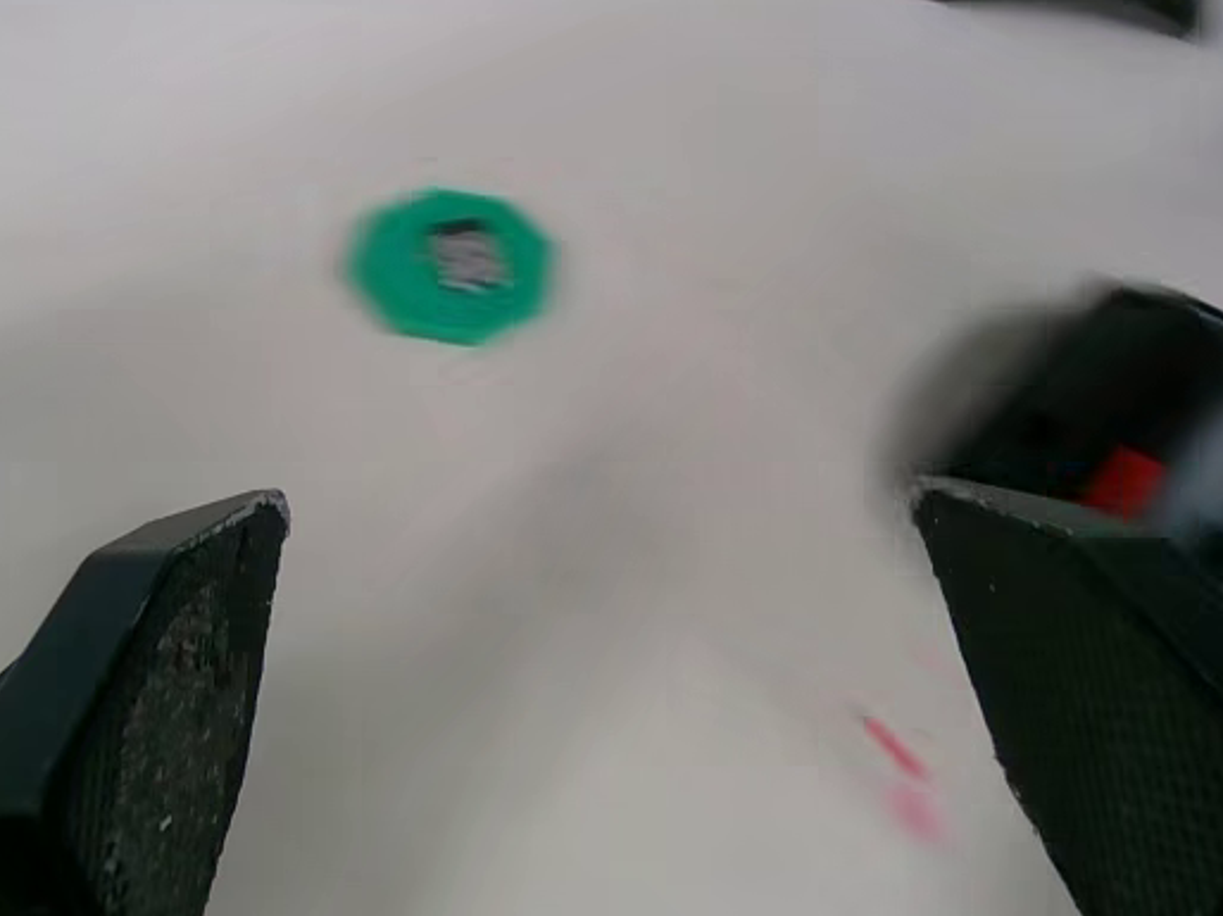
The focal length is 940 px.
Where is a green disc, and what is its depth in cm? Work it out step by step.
Location: (453, 267)
Edge pixels: (354, 250), (549, 283)
Span in the image = √((549 - 354)² + (283 - 250)²) = 198 px
Actual span ≈ 5.0 cm
Distance from the camera = focal length × actual span / span in the image = 940 × 5.0 / 198 = 23.7 cm
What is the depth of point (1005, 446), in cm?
19.4
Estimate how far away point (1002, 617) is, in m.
0.086
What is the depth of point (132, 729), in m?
0.063
